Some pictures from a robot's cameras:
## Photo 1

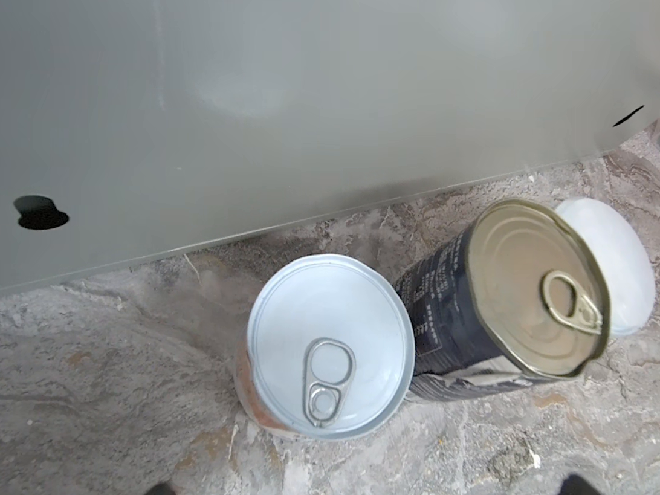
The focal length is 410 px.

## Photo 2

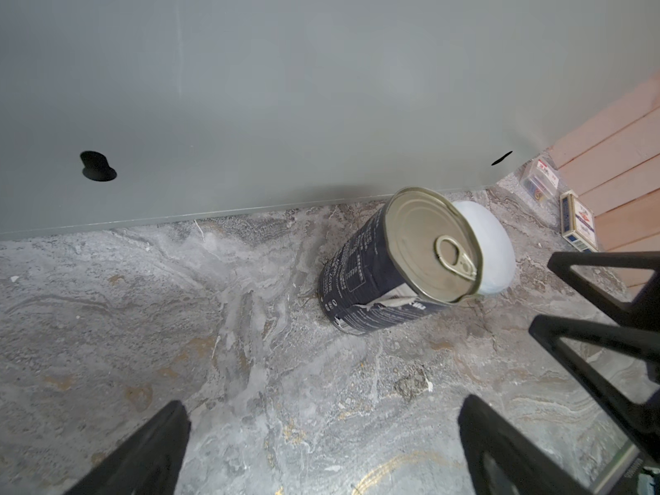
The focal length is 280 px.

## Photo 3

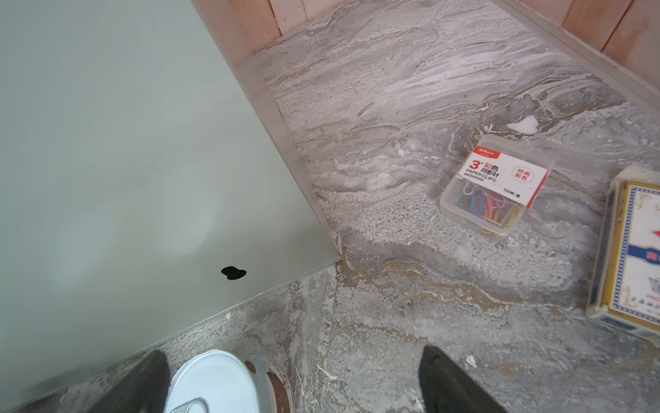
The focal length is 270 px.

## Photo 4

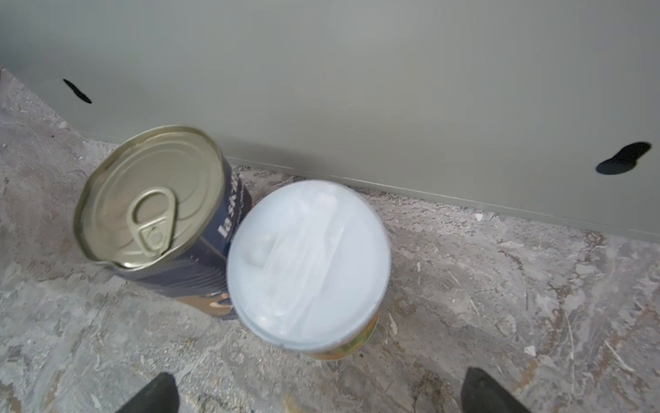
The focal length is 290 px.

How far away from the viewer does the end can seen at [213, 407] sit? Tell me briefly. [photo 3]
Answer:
Depth: 16.3cm.
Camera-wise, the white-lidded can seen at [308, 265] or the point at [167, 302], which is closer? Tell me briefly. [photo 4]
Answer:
The white-lidded can seen at [308, 265] is nearer the lens.
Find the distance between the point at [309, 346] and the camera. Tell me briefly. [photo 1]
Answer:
Its depth is about 17.1cm.
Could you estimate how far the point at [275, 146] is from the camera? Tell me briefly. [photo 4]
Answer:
It's about 22.8cm away.
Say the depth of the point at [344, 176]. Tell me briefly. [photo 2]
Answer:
The camera is 24.4cm from the point at [344, 176].
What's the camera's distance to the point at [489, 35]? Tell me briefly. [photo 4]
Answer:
12.4cm.
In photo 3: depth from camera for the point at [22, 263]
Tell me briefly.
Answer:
11.2cm.
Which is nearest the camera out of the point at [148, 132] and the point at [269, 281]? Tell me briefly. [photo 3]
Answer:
That would be the point at [148, 132].
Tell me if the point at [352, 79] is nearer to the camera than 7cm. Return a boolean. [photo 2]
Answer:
False
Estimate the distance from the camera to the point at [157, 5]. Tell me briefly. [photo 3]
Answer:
Looks like 6.7cm.
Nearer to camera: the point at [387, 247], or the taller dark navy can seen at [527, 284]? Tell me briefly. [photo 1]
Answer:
The taller dark navy can seen at [527, 284], it seems.
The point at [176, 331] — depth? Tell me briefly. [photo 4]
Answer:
Depth: 20.4cm.
